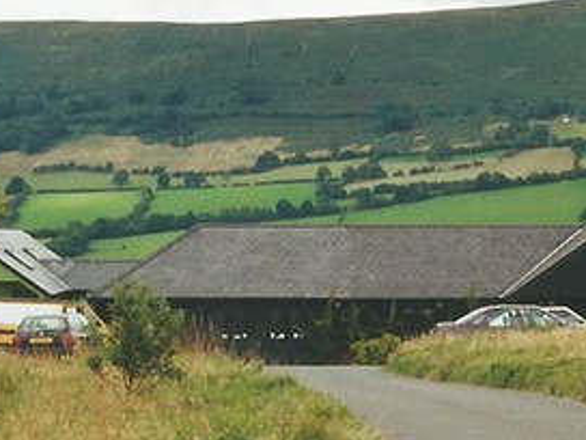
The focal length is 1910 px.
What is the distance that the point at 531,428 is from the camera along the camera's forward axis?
76.9 feet

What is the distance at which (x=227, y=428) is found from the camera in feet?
64.3

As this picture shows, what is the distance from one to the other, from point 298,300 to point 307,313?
0.71 metres

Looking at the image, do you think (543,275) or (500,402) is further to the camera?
(543,275)

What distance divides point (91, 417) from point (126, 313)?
4341mm

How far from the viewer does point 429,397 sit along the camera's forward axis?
3136 cm

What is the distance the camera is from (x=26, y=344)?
45432 mm

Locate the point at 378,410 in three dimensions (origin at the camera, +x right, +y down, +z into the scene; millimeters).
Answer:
(1251, 2805, 28011)

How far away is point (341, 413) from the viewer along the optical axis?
75.9ft

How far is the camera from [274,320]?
79536 millimetres

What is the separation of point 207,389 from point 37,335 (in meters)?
19.6

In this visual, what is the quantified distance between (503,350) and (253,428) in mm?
19236

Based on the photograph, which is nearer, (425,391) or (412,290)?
(425,391)

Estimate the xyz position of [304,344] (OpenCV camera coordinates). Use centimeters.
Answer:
(48, 502, 7728)

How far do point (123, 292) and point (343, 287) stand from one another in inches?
2082

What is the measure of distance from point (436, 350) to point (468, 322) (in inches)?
443

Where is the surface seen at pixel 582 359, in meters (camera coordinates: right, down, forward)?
(4.87, 2.34, 31.90)

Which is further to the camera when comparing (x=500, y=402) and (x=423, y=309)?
(x=423, y=309)

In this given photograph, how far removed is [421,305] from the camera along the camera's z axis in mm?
78806

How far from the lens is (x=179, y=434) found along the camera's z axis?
1871cm

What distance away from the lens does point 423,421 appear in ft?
83.6
